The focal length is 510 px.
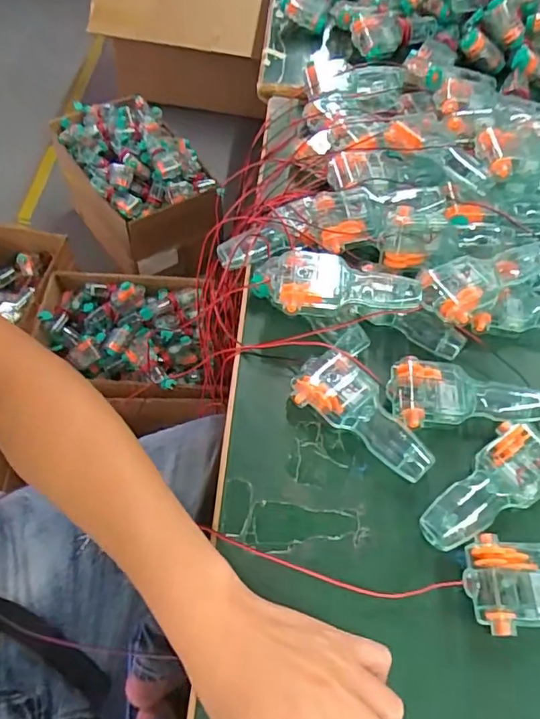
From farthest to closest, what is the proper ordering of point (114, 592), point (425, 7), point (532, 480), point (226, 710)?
1. point (425, 7)
2. point (114, 592)
3. point (532, 480)
4. point (226, 710)

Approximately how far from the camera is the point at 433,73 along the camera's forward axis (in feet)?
1.96

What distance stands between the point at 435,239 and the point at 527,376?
14.7 centimetres

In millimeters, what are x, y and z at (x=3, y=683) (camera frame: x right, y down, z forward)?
(-210, 256, 404)

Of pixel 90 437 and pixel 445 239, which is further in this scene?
pixel 445 239

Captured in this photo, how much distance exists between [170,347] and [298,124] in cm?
55.7

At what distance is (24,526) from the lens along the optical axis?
504 mm

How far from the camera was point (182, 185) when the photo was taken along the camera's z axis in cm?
126.0

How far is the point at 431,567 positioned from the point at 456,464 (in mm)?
84

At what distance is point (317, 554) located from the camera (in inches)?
14.45

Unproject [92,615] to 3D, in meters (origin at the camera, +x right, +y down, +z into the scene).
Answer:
(-0.166, 0.240, 0.481)

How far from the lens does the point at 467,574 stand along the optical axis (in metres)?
0.35

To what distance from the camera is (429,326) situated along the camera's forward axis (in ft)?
1.49

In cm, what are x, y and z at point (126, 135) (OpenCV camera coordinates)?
(-35.3, -55.3, 126.6)

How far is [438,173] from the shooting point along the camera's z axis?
0.50m

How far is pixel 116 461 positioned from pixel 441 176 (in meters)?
0.40

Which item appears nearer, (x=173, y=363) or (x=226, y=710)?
(x=226, y=710)

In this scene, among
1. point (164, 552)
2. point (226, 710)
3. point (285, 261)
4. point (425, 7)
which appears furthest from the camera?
point (425, 7)

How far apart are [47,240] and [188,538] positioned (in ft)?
3.28

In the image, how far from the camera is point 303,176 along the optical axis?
54.0cm

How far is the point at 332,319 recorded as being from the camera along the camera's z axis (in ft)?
1.48

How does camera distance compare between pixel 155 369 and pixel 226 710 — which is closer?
pixel 226 710

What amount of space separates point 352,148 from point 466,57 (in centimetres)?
27.7
